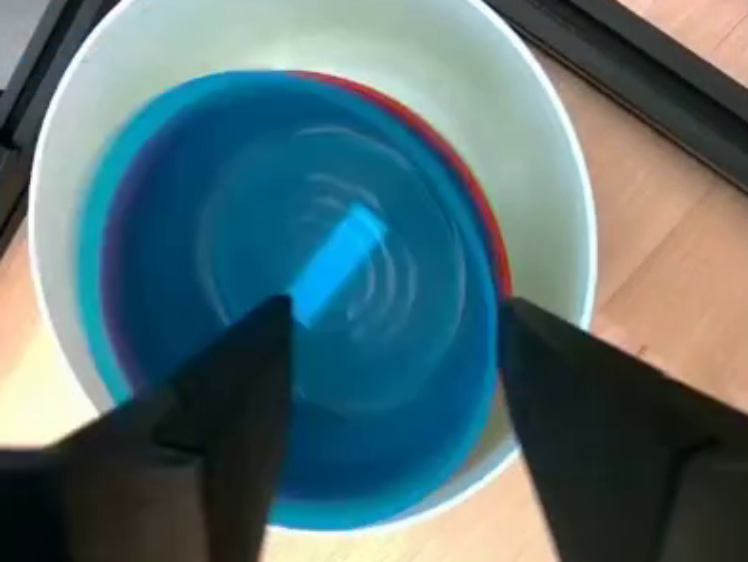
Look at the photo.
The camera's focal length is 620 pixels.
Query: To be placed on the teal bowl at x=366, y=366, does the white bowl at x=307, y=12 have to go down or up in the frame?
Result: down
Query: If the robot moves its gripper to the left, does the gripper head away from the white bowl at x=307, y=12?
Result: no
